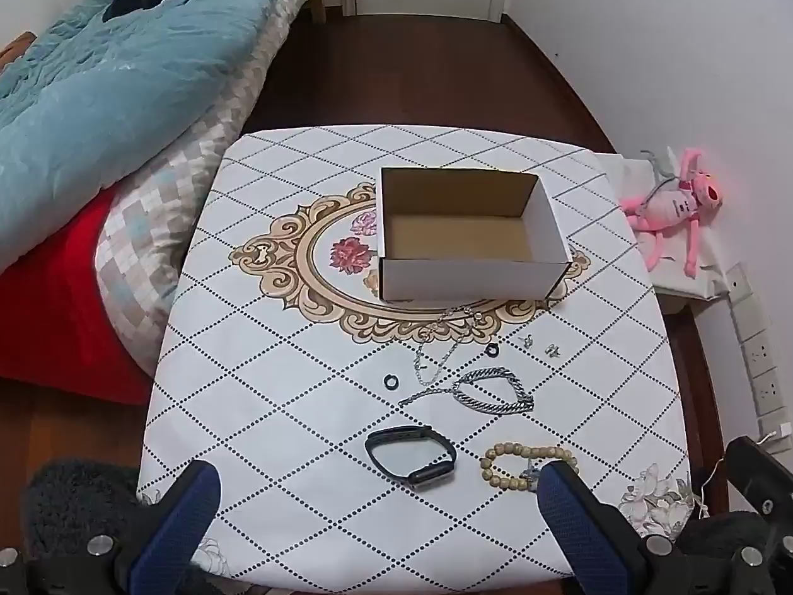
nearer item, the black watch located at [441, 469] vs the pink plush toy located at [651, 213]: black watch
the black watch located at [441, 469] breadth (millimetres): 71
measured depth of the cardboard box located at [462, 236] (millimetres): 411
